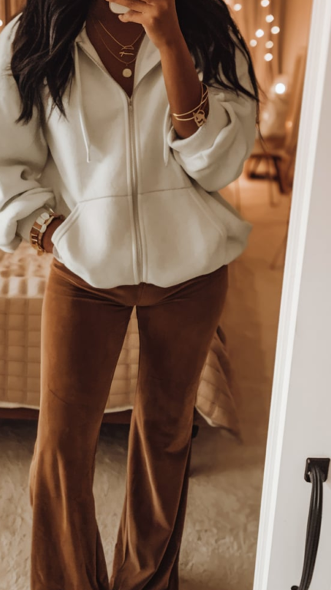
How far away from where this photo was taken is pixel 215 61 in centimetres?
96

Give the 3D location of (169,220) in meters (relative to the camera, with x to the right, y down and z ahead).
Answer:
(0.01, -0.11, 0.96)

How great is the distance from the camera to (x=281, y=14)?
373 centimetres

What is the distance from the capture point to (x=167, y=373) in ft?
3.52

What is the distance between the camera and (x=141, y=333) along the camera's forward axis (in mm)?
1063

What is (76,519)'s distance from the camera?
1086mm

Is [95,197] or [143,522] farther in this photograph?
[143,522]

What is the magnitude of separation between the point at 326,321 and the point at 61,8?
66cm

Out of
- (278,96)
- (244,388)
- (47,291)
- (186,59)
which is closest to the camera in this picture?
(186,59)

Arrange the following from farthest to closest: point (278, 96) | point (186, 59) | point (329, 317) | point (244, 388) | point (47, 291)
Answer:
point (278, 96) → point (244, 388) → point (47, 291) → point (186, 59) → point (329, 317)

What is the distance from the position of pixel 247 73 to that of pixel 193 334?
0.43m

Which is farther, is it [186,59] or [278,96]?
[278,96]

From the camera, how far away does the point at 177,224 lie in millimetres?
959

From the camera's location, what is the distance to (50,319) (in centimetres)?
102

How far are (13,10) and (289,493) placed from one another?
2.83m

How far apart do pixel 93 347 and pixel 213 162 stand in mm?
351

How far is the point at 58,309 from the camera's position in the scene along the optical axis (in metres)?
1.01

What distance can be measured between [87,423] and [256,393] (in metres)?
1.17

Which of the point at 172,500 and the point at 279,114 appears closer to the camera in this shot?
the point at 172,500

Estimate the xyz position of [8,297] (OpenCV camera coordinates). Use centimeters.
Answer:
(-43, 1, 170)

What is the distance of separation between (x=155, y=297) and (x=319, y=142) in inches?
24.1

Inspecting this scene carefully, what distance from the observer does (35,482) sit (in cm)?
107

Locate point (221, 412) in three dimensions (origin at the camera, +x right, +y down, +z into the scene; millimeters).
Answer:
(157, 329, 1731)
